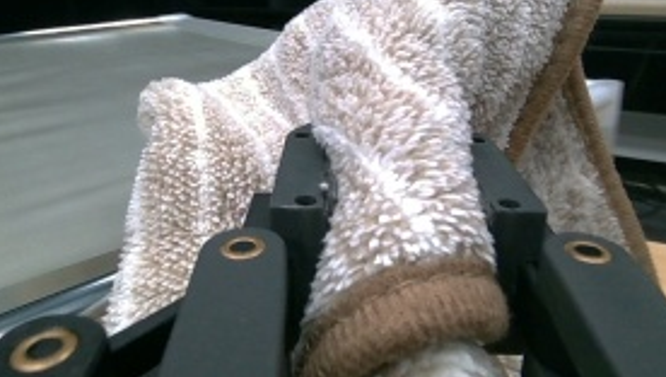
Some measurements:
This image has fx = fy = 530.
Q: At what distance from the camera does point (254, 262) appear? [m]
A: Around 0.071 m.
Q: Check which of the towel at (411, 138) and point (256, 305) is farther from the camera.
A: The towel at (411, 138).
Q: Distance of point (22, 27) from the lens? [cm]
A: Around 124.5 cm.
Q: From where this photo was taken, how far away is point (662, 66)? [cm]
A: Around 158.9 cm.
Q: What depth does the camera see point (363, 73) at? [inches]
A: Around 3.9 in.
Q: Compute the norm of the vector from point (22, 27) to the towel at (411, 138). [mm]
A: Around 1437 mm.
